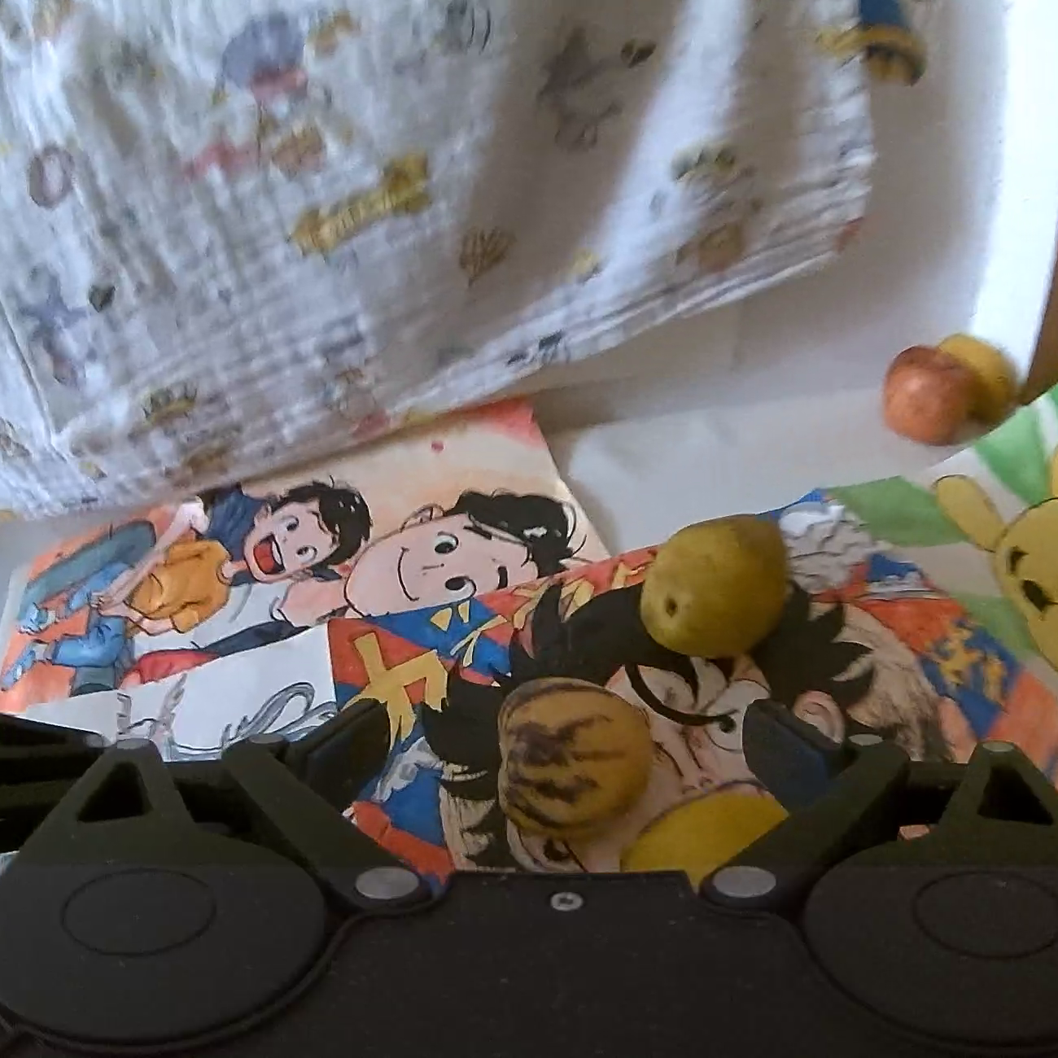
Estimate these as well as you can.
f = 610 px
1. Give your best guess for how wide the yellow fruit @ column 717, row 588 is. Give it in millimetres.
56
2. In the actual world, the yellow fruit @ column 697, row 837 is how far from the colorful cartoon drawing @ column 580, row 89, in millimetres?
316
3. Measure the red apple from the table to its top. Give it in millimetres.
55
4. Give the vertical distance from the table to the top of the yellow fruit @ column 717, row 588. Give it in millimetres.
50
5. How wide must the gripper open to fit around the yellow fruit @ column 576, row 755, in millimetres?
47
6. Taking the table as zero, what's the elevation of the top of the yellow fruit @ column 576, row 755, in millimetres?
45
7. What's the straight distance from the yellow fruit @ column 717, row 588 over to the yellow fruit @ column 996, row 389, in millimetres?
307
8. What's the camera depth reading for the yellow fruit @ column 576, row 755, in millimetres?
171
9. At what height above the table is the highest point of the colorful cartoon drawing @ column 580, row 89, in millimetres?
235
